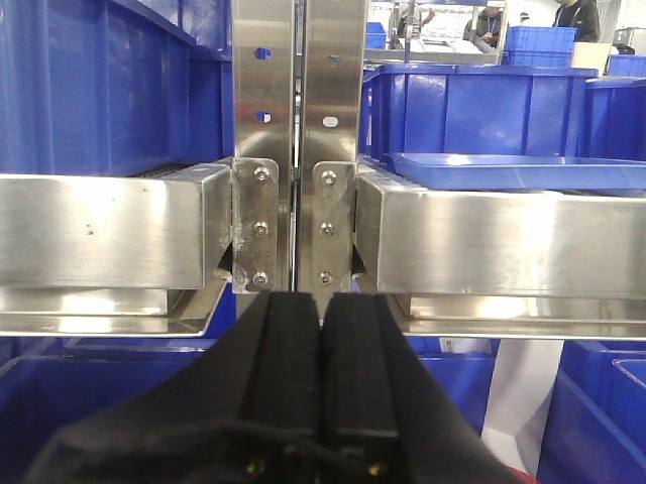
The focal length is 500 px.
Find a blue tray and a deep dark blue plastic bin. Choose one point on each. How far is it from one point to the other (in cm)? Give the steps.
Blue tray: at (440, 171), depth: about 52.5 cm
Deep dark blue plastic bin: at (488, 110), depth: about 79.0 cm
Offset in the image plane: about 18.9 cm
Depth offset = 79.0 - 52.5 = 26.5 cm
Total distance = sqrt(offset in the image plane^2 + depth offset^2) = sqrt(18.9^2 + 26.5^2) = 32.5 cm
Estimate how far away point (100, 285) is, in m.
0.298
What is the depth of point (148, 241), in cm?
29.3
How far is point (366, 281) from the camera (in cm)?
36.3
